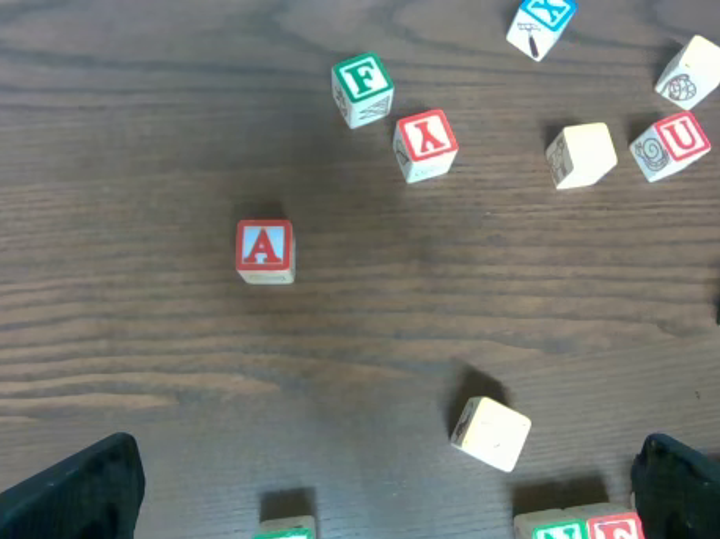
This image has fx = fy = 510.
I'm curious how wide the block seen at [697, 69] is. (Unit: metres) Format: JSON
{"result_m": 0.034}
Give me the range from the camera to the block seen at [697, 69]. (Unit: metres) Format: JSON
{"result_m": 0.342}
